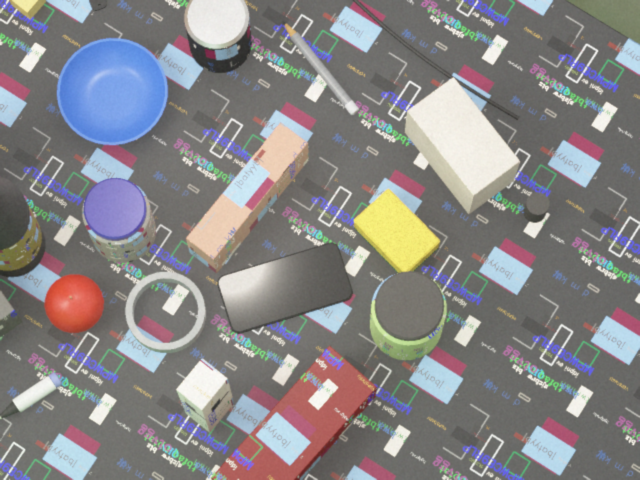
Measure the cylinder @ x=536, y=207 to the phone @ x=285, y=288, straight line. -> 1 foot
Tell me the distance from the viewpoint to the bowl @ x=112, y=91. -> 9 feet
Length of the straight line joining the spot at pixel x=391, y=271 and the box @ x=205, y=395? -> 1 foot
Can you estimate how far the spot at pixel x=127, y=88 is from the spot at pixel x=407, y=163? -> 1 foot
how far away is the spot at pixel x=130, y=441 from the spot at pixel x=113, y=188 -> 1 foot
